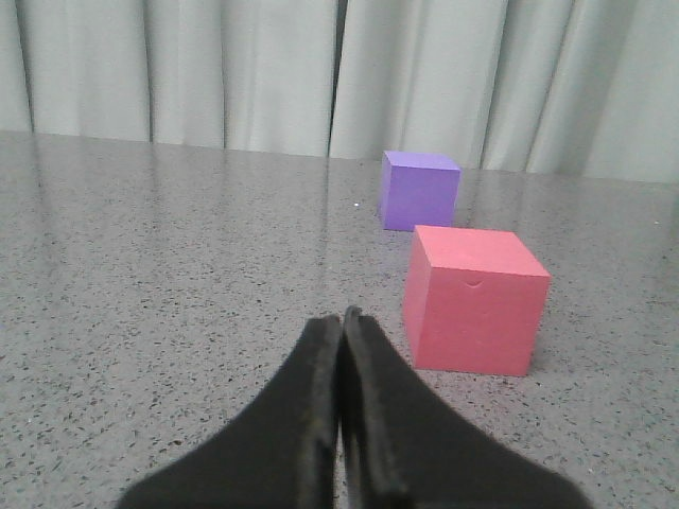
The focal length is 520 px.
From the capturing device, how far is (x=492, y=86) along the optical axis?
2.223ft

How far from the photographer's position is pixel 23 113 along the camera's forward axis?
0.69 metres

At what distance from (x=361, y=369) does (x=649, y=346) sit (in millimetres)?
294

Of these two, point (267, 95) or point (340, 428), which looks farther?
point (267, 95)

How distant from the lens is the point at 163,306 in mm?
314

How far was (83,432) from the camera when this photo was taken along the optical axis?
0.22 metres

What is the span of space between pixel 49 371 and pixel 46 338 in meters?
0.03

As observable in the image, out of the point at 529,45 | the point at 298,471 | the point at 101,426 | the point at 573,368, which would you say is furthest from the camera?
the point at 529,45

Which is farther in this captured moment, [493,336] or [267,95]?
[267,95]

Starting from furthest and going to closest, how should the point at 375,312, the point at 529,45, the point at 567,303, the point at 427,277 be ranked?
the point at 529,45, the point at 567,303, the point at 375,312, the point at 427,277

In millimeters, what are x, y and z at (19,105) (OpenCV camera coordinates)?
(-420, -165, 687)

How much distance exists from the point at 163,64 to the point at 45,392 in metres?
0.54

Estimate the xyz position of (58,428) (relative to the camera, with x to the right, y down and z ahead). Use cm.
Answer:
(-11.7, 8.2, 21.7)

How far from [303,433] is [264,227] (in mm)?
385

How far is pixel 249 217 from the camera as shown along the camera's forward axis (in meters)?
0.47

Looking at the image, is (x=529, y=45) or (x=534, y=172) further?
(x=534, y=172)

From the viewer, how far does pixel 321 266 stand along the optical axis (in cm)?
38.6

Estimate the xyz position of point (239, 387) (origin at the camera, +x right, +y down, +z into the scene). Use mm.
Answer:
(-49, 75, 250)

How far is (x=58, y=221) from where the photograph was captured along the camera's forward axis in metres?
0.43

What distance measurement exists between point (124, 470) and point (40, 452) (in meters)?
0.04

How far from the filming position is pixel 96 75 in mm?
673

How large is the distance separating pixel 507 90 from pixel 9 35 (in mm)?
637

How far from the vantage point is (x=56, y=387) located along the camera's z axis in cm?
24.0
